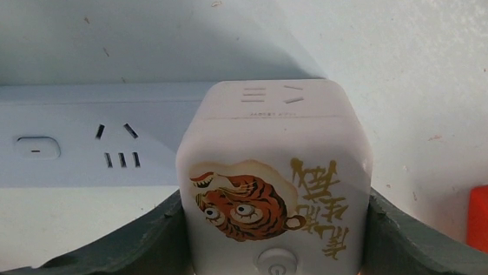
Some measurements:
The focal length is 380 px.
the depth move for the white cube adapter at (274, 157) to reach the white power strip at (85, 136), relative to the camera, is farther
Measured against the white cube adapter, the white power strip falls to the left in the image.
